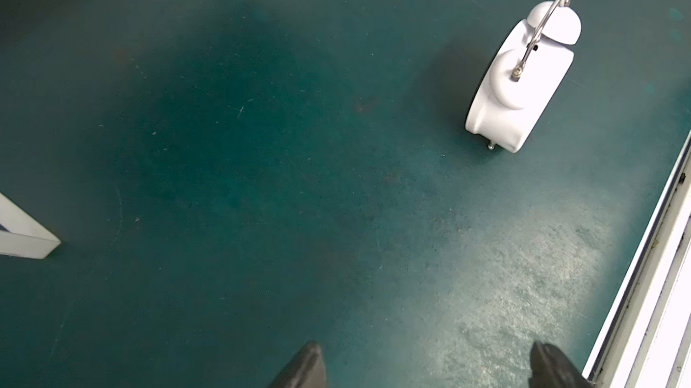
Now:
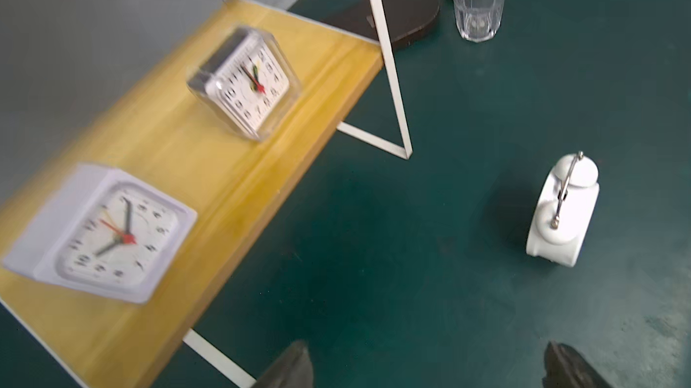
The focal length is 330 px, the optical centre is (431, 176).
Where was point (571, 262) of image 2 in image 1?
[516, 146]
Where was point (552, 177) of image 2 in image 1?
[522, 25]
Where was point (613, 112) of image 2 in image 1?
[592, 6]
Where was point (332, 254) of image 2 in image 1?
[198, 79]
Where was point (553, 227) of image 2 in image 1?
[513, 78]
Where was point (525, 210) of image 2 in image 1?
[471, 84]
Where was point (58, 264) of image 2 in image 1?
out of view
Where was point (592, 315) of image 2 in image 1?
[521, 215]
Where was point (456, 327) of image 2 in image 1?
[358, 202]
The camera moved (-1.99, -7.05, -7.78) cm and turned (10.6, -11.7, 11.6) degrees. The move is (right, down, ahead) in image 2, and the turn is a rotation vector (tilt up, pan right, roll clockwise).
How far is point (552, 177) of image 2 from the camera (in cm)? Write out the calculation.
Same point in image 1: (522, 25)
Lens distortion: small, but non-square pixels can throw off triangulation
Depth: about 30.4 cm
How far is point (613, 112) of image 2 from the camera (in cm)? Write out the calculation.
Same point in image 1: (592, 6)
Lens distortion: small, but non-square pixels can throw off triangulation
Depth: about 42.8 cm
